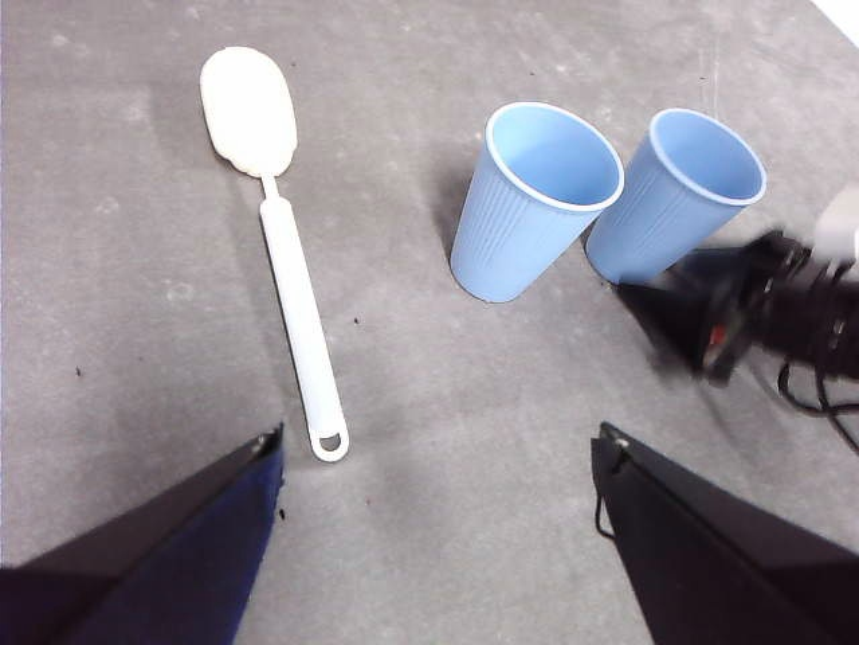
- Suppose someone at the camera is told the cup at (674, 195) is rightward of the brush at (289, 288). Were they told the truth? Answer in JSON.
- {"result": "yes"}
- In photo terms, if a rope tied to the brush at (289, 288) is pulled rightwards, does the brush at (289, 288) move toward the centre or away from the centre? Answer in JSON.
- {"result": "toward the centre"}
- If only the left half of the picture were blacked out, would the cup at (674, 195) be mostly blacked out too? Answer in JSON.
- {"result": "no"}
